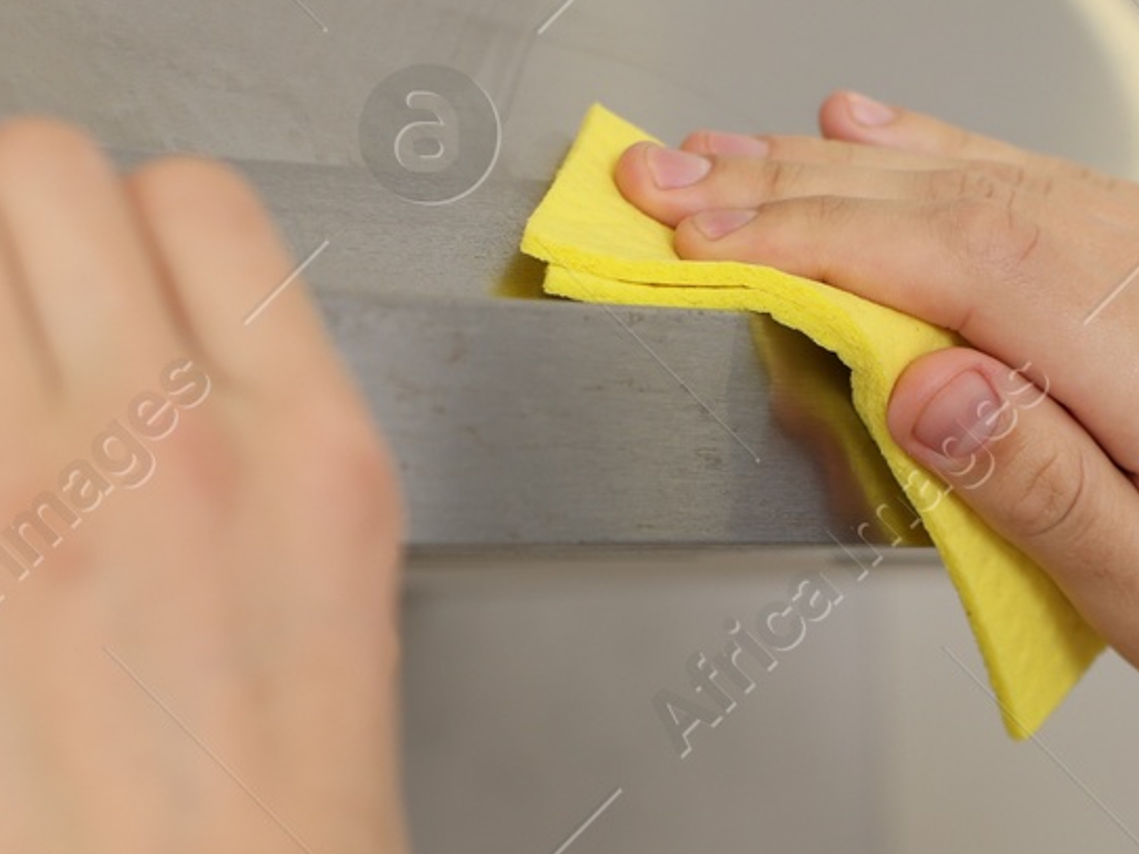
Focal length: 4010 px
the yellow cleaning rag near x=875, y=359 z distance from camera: 75 cm
